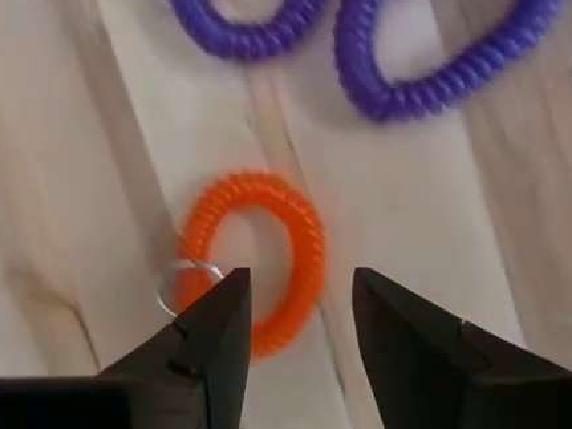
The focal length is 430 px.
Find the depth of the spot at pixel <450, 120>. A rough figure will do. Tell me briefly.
0.12 m or so.

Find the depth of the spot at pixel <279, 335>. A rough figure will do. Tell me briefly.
0.13 m or so.

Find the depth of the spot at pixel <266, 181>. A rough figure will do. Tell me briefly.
0.13 m or so.

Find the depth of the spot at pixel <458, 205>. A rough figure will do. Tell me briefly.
0.12 m or so.

